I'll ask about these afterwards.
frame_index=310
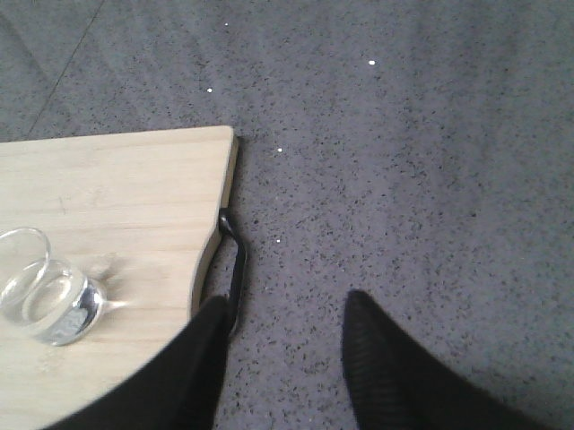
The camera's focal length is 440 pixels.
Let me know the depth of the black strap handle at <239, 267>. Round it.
29 cm
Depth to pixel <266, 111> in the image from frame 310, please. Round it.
39 cm
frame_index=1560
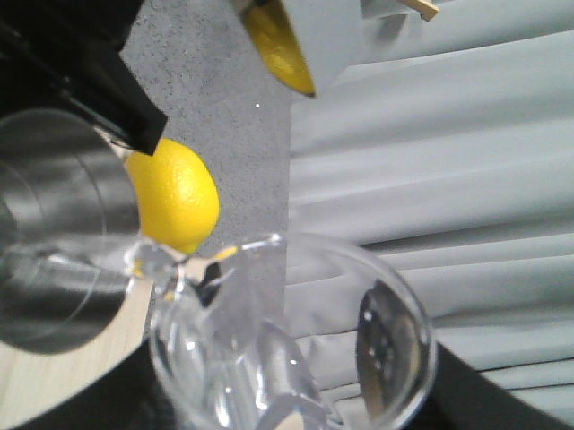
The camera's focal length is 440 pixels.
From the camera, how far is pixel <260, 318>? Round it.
9 cm
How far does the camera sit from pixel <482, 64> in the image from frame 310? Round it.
38 cm
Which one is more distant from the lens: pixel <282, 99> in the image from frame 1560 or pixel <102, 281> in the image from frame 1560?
Pixel <282, 99> in the image from frame 1560
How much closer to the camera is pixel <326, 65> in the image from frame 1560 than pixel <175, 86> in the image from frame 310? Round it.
32 cm
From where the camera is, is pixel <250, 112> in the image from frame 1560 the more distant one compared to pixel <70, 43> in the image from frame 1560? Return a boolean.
True
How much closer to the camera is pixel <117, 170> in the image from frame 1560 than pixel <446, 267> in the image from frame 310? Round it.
17 cm
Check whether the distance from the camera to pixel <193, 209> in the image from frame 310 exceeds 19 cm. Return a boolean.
True
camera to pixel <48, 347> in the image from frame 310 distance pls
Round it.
26 cm
